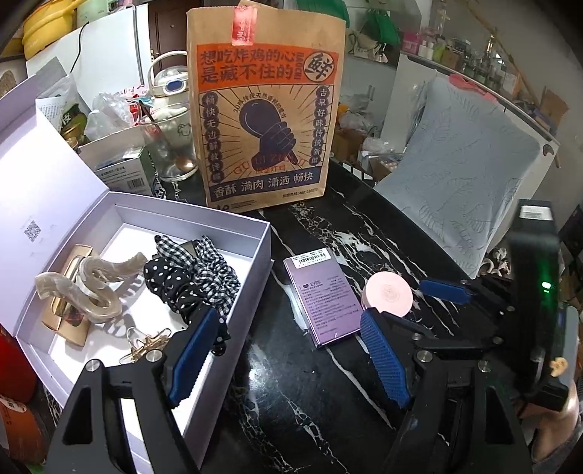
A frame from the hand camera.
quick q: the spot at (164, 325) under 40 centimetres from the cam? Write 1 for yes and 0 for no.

1

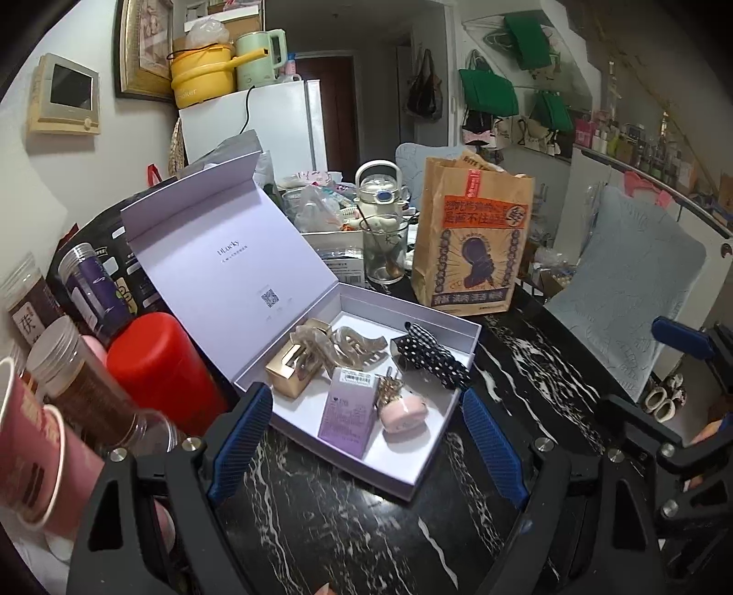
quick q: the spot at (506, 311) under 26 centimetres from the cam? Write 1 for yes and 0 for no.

0

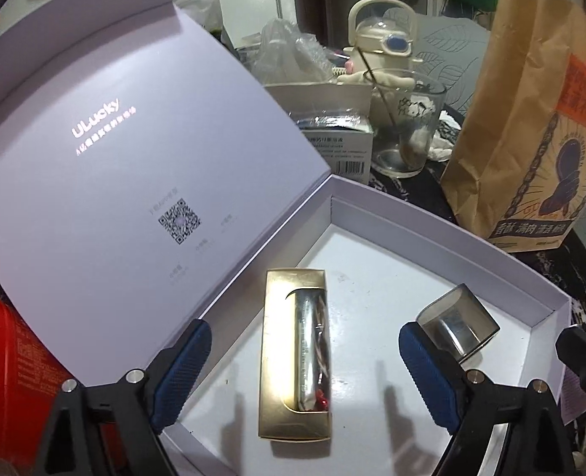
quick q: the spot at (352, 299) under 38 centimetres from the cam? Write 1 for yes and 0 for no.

1

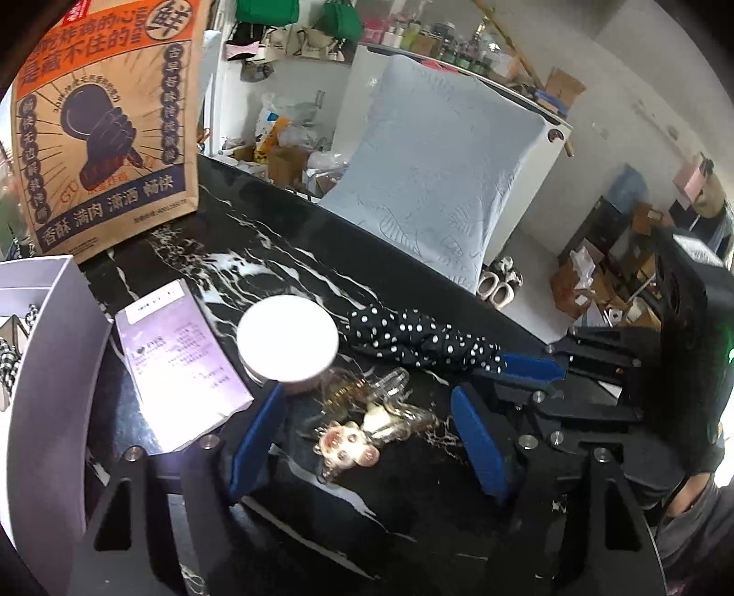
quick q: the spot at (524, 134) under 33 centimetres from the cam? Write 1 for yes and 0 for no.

0

